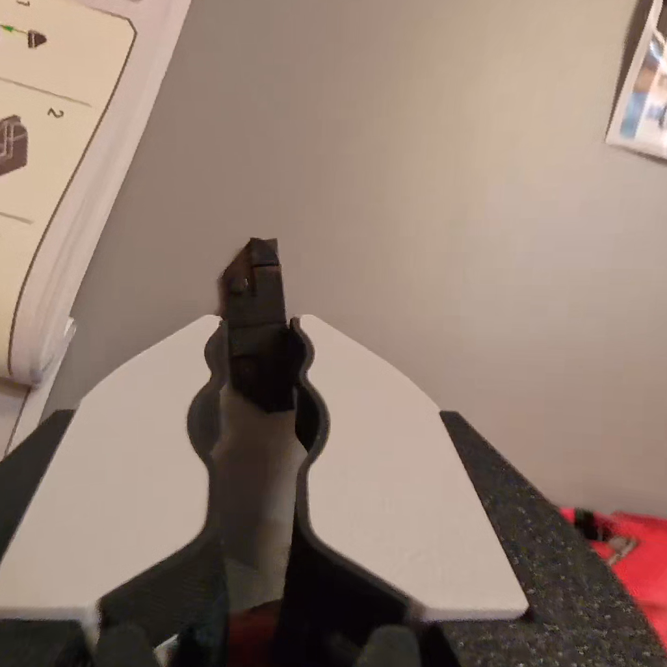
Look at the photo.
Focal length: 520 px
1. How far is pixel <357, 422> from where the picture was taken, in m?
Maybe 0.093 metres.
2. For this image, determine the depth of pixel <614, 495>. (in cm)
16.0 centimetres or so.
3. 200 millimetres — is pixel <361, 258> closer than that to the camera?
Yes
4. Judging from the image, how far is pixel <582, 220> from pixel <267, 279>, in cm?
My estimate is 9.4 centimetres.
